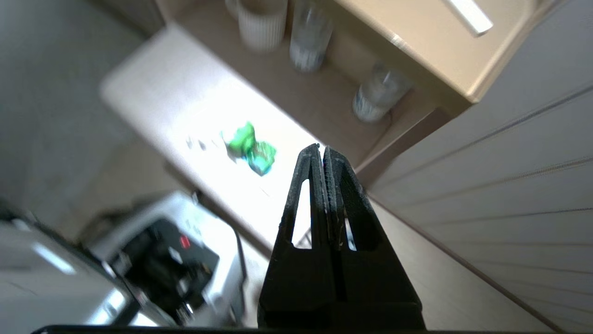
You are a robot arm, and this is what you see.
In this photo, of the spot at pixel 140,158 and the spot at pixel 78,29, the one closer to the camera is the spot at pixel 140,158.
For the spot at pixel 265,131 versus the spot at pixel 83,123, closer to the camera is the spot at pixel 265,131.
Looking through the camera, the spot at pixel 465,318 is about 1.2m away.
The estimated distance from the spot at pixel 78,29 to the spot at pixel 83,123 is 0.6m.
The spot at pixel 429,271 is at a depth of 1.3m.
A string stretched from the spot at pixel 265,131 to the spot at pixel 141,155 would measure 1.0m.
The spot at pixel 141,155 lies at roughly 1.3m from the camera.
